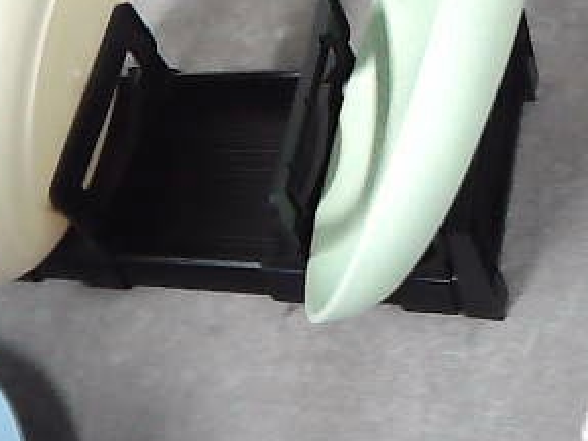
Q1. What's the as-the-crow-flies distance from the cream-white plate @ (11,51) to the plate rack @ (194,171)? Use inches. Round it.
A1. That's roughly 6 in.

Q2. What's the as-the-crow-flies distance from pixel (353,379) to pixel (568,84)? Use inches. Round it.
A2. That's roughly 6 in.

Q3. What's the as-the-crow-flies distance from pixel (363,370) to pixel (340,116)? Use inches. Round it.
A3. That's roughly 4 in.

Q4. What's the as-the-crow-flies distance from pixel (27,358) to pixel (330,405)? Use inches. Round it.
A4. That's roughly 6 in.

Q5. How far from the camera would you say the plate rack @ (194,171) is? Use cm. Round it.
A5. It's 46 cm away.

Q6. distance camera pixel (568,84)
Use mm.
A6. Approximately 409 mm.

